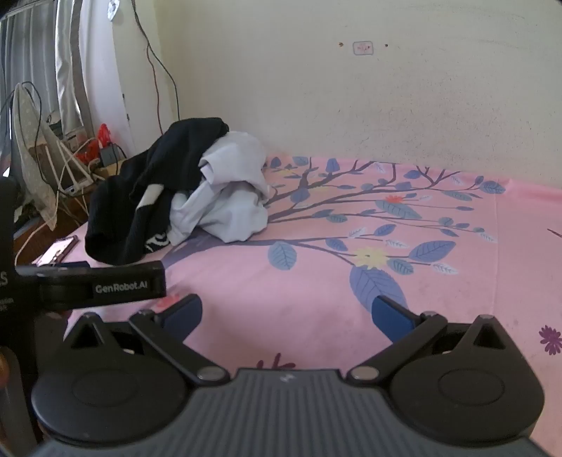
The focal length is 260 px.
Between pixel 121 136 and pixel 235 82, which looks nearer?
pixel 235 82

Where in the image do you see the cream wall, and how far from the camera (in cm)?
(386, 105), 36.2 cm

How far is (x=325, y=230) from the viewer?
10.53 inches

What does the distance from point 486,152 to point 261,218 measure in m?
0.348

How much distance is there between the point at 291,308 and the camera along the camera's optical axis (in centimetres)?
18.2

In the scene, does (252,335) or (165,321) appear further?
(252,335)

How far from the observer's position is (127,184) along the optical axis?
302 mm

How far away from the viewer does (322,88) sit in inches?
16.02

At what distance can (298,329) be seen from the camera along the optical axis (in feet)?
0.539

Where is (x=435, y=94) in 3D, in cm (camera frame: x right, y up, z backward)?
(21.9, 20.9, -30.6)

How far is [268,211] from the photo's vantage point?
32.5 cm

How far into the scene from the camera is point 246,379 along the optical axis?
0.184 ft

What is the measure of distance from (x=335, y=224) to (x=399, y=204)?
96 mm

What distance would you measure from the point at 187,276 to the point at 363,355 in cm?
16.8

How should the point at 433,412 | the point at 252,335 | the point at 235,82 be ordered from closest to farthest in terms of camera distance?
the point at 433,412 < the point at 252,335 < the point at 235,82

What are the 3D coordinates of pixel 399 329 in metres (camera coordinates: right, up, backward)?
(0.047, -0.040, -0.098)

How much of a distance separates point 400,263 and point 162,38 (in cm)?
81.1

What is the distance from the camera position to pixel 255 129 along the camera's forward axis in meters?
0.535
